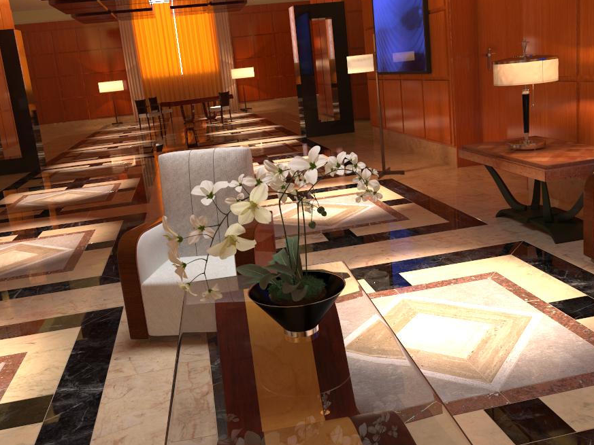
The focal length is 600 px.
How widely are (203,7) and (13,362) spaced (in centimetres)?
1549

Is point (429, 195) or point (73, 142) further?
point (73, 142)

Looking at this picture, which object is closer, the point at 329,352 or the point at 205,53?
the point at 329,352

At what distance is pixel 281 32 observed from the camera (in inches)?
880

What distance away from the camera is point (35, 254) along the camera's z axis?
5341 millimetres

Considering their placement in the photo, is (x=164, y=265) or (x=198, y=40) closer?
(x=164, y=265)

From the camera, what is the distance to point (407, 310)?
3.38 meters

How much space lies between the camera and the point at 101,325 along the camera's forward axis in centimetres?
363

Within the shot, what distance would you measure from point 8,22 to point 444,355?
14864 millimetres

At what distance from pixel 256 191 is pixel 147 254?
5.12 ft

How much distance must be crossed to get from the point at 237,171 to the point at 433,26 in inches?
185

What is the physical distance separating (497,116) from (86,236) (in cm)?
458

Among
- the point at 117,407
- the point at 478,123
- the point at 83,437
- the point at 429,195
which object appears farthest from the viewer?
the point at 478,123

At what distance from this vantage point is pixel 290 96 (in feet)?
75.3

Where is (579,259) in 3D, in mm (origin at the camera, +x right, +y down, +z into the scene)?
(1811, 235, 3860)

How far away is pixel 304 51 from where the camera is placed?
445 inches

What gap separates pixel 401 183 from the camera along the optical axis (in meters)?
6.69

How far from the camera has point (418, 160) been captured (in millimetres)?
7975

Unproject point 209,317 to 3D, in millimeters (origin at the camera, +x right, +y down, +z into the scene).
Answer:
(-329, 359, 2299)

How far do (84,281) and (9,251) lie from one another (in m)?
1.54

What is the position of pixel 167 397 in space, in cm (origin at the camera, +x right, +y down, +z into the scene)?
(-58, 78, 274)

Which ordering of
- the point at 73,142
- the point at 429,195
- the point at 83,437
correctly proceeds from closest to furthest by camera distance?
the point at 83,437 → the point at 429,195 → the point at 73,142

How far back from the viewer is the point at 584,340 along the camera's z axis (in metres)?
2.83
